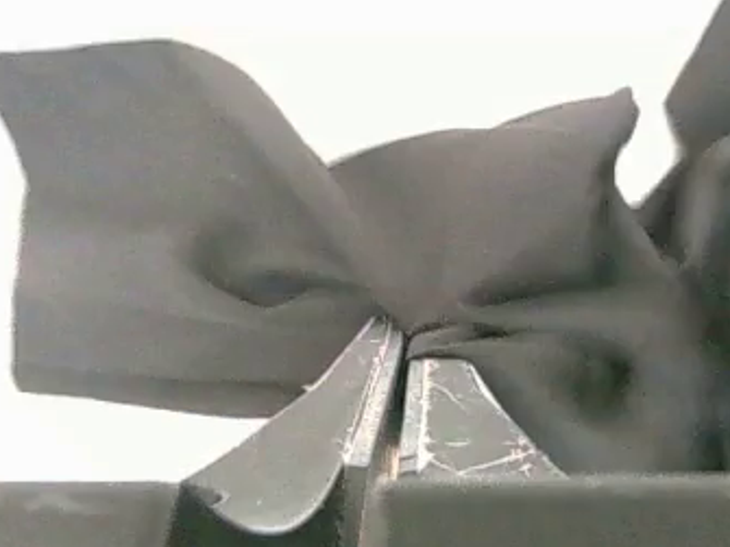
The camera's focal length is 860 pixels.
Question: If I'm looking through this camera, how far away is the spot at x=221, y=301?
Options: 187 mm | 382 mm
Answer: 187 mm

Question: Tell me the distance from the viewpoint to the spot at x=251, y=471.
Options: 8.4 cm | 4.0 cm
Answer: 8.4 cm

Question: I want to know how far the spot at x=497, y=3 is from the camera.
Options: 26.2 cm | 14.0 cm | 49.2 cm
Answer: 26.2 cm

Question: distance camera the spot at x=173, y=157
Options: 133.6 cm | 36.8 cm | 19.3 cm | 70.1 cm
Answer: 19.3 cm

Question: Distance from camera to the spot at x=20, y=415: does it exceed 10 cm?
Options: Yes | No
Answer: Yes

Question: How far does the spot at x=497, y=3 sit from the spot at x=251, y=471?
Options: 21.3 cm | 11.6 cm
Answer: 21.3 cm

